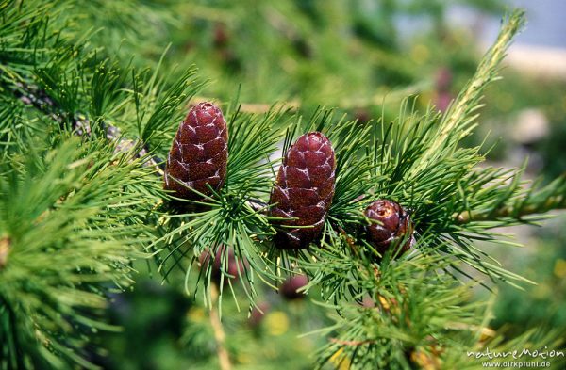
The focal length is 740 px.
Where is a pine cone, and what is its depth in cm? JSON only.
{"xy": [304, 190], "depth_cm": 21.0}
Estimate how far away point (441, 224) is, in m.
0.215
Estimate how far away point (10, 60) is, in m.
0.246
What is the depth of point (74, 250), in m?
0.176
